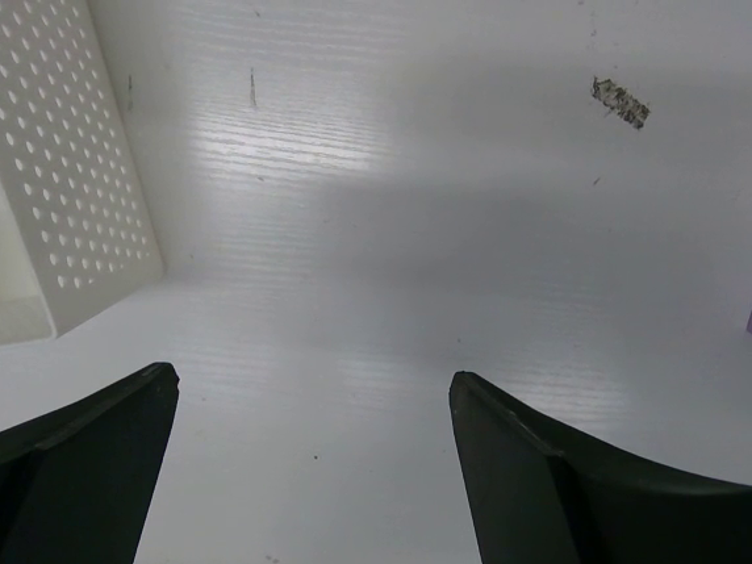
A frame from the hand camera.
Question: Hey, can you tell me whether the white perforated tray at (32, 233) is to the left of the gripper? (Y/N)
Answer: Y

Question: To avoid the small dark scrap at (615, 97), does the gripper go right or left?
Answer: left

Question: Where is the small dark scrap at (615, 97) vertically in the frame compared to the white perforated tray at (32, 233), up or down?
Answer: up

